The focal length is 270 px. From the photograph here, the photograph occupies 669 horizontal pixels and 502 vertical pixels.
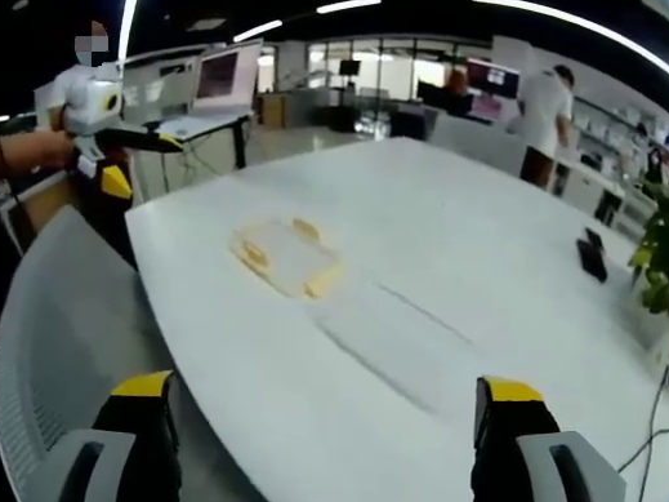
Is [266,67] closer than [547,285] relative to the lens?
No

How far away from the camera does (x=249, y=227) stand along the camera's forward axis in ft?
1.535

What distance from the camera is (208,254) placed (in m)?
0.400

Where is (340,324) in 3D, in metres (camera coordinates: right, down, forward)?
(0.008, 0.084, 0.305)

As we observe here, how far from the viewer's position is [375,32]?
4.193 meters

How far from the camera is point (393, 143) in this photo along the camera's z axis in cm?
106.5

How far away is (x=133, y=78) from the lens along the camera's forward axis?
3562mm

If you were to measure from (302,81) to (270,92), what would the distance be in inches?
27.97

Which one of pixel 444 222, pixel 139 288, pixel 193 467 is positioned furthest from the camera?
pixel 444 222

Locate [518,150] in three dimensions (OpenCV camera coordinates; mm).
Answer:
(793, -434, 922)

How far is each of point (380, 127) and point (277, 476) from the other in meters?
5.189

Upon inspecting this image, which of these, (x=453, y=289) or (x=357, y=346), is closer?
(x=357, y=346)

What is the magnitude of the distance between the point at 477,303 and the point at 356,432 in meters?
0.239

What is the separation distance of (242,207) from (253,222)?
74 mm

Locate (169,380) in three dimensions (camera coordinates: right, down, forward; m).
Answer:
(-0.065, 0.051, 0.085)

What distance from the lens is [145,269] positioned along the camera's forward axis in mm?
363

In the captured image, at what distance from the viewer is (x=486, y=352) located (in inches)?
10.64

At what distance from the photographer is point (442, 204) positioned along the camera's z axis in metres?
0.586

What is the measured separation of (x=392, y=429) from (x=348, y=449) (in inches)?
1.74

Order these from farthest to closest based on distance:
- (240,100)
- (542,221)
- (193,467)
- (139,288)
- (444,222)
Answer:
(240,100) → (542,221) → (444,222) → (139,288) → (193,467)

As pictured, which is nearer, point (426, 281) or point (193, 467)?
point (193, 467)

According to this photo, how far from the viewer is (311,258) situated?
1.320 ft

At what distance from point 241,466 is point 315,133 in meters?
4.944
